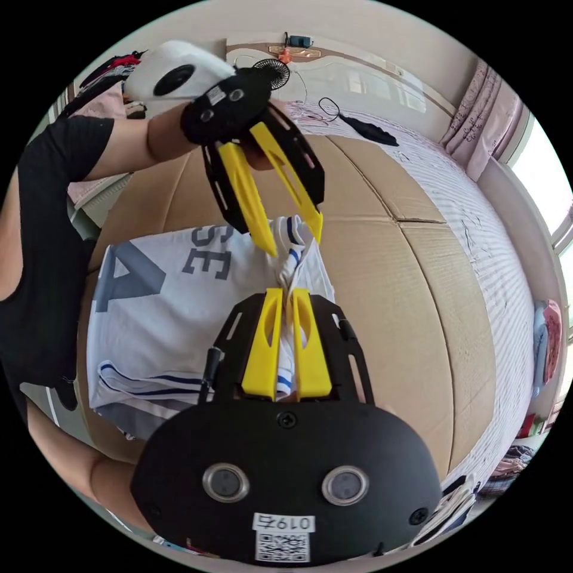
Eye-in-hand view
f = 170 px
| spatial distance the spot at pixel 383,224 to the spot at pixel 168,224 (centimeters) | 57.4 |
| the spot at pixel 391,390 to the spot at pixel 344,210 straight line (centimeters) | 43.1 |
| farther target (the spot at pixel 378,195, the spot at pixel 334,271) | spot at pixel 378,195 |
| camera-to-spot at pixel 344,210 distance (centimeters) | 39.9 |
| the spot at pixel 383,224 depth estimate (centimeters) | 39.7 |
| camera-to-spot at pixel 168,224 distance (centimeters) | 34.5 |
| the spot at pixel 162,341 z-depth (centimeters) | 24.0 |
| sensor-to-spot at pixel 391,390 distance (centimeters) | 25.1 |
